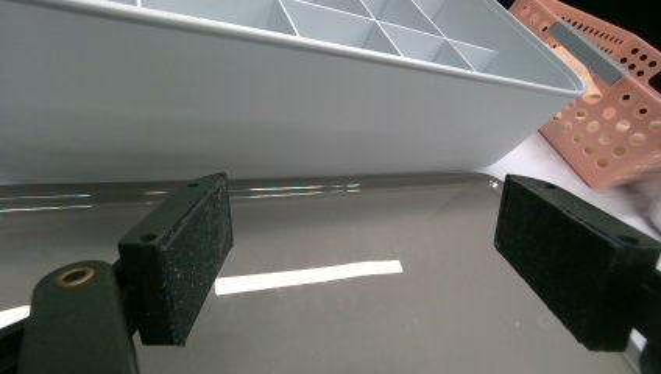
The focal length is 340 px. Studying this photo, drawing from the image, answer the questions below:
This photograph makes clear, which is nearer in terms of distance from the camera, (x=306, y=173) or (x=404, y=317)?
(x=404, y=317)

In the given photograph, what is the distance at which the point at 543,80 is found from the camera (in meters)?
0.232

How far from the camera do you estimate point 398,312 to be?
14.4 cm

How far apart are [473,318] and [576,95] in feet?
0.457

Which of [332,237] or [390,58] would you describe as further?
[332,237]

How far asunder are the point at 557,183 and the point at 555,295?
0.838 feet

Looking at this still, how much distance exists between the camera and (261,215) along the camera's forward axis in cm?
14.5

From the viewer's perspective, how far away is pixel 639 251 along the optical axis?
0.063 metres

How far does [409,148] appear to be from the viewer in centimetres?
17.8

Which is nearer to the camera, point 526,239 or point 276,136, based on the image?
point 526,239

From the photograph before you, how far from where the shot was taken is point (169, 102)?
10.4 centimetres

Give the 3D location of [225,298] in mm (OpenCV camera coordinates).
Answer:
(-36, 40, 119)

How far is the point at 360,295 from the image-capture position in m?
0.142

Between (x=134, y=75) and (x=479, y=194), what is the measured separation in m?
0.204

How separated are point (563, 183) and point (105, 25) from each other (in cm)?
33.8

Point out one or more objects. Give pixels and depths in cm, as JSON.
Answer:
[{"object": "metal tray", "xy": [328, 310], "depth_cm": 13.1}]

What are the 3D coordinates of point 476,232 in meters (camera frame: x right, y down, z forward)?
(0.087, 0.028, 0.198)

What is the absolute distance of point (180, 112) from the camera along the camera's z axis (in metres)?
0.108
